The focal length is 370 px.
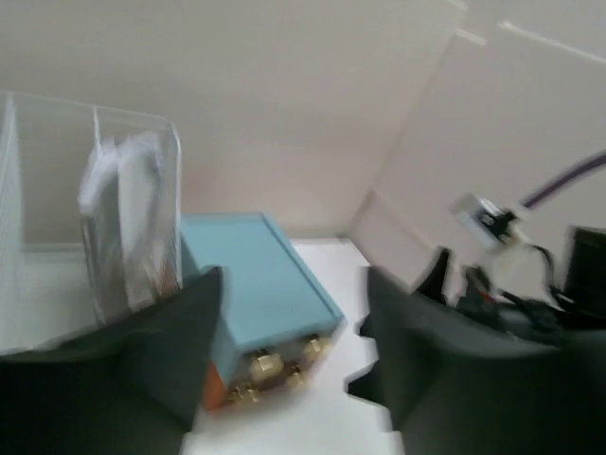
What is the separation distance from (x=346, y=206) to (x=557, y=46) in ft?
1.625

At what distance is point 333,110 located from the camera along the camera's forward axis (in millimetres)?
698

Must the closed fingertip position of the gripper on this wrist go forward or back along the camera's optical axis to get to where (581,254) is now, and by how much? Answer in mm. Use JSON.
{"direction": "forward", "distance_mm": 116}

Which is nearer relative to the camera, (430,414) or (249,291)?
(430,414)

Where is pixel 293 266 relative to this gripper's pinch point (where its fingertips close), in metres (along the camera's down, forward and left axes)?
(0.034, 0.396, 0.013)

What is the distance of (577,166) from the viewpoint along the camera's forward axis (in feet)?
1.826

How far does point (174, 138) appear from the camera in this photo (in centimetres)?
51.1

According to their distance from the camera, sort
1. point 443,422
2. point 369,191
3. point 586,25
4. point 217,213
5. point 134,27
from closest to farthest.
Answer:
point 443,422 < point 134,27 < point 586,25 < point 217,213 < point 369,191

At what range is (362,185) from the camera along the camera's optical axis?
880 millimetres

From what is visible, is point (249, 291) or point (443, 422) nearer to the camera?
point (443, 422)

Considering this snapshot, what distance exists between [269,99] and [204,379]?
0.570 meters

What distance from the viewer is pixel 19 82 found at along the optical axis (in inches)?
17.80

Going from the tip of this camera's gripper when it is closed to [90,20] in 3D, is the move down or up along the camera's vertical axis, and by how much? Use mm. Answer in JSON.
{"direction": "up", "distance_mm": 274}

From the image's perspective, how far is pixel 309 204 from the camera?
83.9 cm

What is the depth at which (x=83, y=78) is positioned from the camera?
481 mm

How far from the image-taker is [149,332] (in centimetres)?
8.3

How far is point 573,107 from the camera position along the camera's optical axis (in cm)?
56.0

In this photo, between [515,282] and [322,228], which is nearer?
[515,282]

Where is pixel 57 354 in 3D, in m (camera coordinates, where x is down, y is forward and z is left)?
(0.021, 0.063, 0.043)

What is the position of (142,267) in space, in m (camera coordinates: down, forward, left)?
(0.050, 0.531, 0.235)

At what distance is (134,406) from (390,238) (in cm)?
82.6

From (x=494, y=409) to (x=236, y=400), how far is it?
0.468m

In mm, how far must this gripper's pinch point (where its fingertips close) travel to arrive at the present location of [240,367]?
310

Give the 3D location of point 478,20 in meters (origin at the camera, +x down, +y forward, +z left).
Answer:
(-0.393, 0.678, -0.320)

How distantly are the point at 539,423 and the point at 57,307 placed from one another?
2.016ft

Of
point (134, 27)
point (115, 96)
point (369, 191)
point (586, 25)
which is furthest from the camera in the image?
point (369, 191)

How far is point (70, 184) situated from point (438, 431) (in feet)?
2.000
